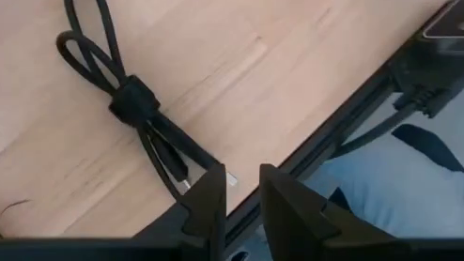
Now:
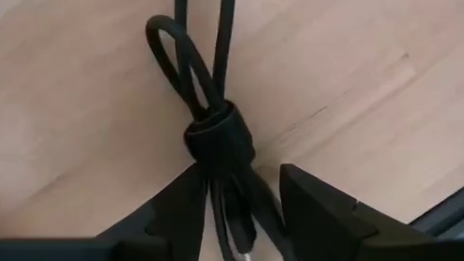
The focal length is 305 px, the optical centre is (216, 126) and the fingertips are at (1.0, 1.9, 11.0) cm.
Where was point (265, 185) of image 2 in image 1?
[180, 130]
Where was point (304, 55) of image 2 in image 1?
[189, 41]
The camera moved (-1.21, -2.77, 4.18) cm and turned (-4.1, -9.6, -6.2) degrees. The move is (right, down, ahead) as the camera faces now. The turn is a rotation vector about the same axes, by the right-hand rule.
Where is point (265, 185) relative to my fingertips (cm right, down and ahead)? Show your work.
In image 1: (180, 130)
Lens distortion: small
Without the rotation = (180, 130) rotated by (4.1, 9.6, 6.2) degrees = (232, 107)
Shift in y = 107 - 185 = -78 px
Pixels from centre = 107 - 126 = -19 px
Depth = (focal length * move down - pixels from centre * move ahead) / shift = (305 * (-2.77) - (-19) * 4.18) / (-78) = (-844.85 - (-79.42)) / (-78) = -765.43 / (-78) = 9.8 cm
Right of the camera = (x - centre x) * depth / focal length = (265 - 216) * 9.8 / 305 = 1.6 cm
Down from the camera = (y - centre y) * depth / focal length = (185 - 126) * 9.8 / 305 = 1.9 cm
Offset = (right, down, depth) - fingertips = (1.6, 1.9, 9.8) - (1.0, 1.9, 11.0) = (0.6, 0.0, -1.2) cm
Would the fingertips close on that exact spot? yes
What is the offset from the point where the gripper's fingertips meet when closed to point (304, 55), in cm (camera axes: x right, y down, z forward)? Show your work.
In image 1: (189, 41)
Lens distortion: small
Without the rotation = (189, 41) rotated by (4.1, 9.6, 6.2) degrees = (251, 17)
Shift in x = 251 - 304 = -53 px
Pixels from centre = 251 - 216 = 35 px
Depth = (focal length * move right - pixels from centre * move ahead) / shift = (305 * (-1.21) - 35 * 4.18) / (-53) = (-369.05 - 146.3) / (-53) = -515.35 / (-53) = 9.7 cm
Right of the camera = (x - centre x) * depth / focal length = (304 - 216) * 9.7 / 305 = 2.8 cm
Down from the camera = (y - centre y) * depth / focal length = (55 - 126) * 9.7 / 305 = -2.3 cm
Offset = (right, down, depth) - fingertips = (2.8, -2.3, 9.7) - (1.0, 1.9, 11.0) = (1.8, -4.2, -1.3) cm
Would the fingertips close on that exact spot? no
